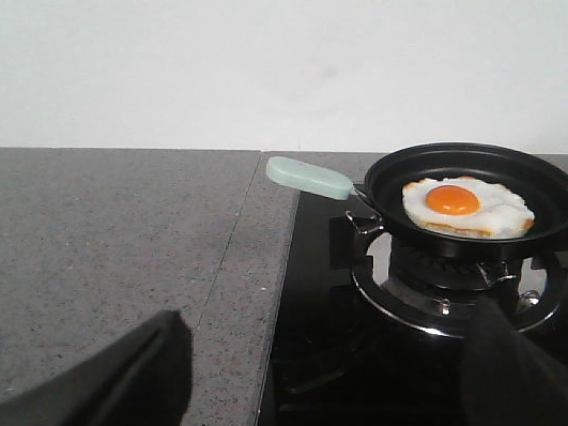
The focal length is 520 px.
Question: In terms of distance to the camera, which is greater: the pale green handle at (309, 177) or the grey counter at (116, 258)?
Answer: grey counter

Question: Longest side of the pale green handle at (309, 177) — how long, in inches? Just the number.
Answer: 2.6

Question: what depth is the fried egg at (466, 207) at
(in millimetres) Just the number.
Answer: 411

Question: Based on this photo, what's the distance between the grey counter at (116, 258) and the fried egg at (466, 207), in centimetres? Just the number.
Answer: 32.0

